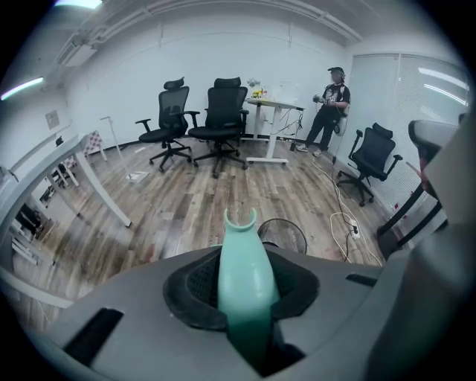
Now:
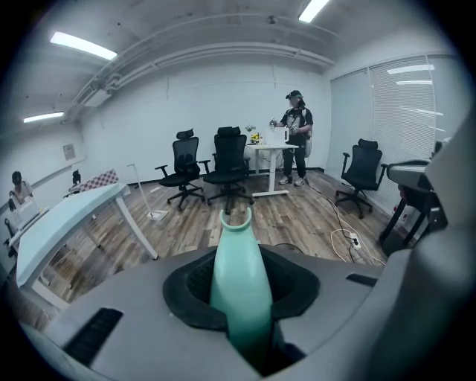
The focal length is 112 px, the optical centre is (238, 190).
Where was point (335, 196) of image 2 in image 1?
[337, 177]
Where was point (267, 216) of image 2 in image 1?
[261, 184]
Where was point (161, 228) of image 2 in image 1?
[138, 190]
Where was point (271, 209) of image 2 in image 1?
[266, 177]
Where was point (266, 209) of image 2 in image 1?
[261, 177]
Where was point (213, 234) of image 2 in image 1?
[194, 200]
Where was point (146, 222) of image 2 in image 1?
[126, 184]
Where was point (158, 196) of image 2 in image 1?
[141, 156]
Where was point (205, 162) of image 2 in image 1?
[193, 114]
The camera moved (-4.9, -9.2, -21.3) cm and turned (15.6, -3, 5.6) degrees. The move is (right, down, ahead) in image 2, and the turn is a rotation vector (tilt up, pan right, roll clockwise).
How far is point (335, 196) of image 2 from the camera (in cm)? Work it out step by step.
Same point in image 1: (337, 177)
Lens distortion: too large to triangulate
Depth by eye ≈ 155.3 cm
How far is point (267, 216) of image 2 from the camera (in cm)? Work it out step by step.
Same point in image 1: (261, 184)
Lens distortion: small
Corrected for the turn = (261, 184) rotated by (-15.6, 3, -5.6) degrees = (269, 212)
Parallax in y = 212 - 216 = -4 px, too small to triangulate
Depth by eye ≈ 132.2 cm
